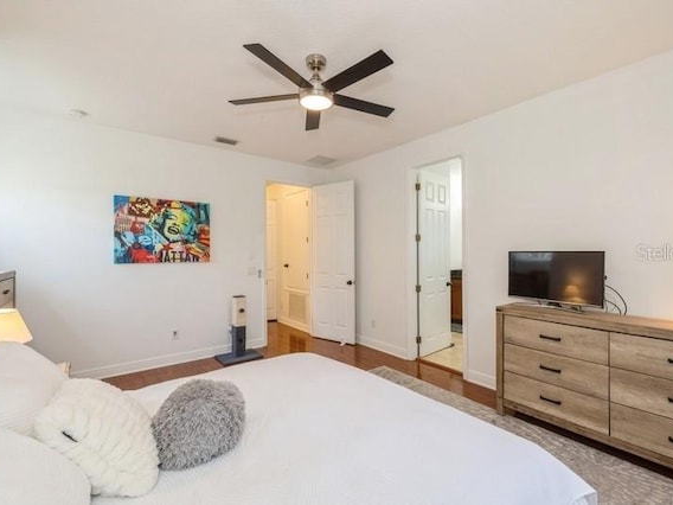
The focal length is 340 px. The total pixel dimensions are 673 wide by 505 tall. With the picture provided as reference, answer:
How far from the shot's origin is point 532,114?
2894 mm

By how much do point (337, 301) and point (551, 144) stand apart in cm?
323

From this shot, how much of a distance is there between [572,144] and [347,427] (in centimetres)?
277

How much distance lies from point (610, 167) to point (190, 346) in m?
4.52

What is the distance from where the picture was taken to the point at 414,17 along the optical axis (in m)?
1.89

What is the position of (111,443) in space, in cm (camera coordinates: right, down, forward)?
(-67, 57, 103)

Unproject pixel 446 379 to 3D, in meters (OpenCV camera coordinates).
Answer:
(1.15, 1.33, 3.47)

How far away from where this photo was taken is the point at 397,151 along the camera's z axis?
13.9ft

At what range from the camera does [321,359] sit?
2.22 m

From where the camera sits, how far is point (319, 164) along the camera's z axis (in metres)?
5.03

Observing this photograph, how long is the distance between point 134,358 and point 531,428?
390cm

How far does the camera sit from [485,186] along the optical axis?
328 centimetres

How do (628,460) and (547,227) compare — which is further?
(547,227)

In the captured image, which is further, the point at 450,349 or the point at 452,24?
the point at 450,349

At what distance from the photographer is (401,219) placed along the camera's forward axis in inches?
165

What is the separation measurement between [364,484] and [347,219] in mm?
3946

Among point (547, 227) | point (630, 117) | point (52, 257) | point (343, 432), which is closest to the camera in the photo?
point (343, 432)

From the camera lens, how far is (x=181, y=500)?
982 millimetres

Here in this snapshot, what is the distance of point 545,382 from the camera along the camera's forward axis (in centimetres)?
241

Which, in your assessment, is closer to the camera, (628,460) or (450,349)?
(628,460)

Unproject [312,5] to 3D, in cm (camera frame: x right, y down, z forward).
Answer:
(-13, -133, 182)

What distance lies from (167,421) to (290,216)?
5.12 meters

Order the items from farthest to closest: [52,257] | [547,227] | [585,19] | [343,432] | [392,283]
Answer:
[392,283] > [52,257] > [547,227] > [585,19] > [343,432]
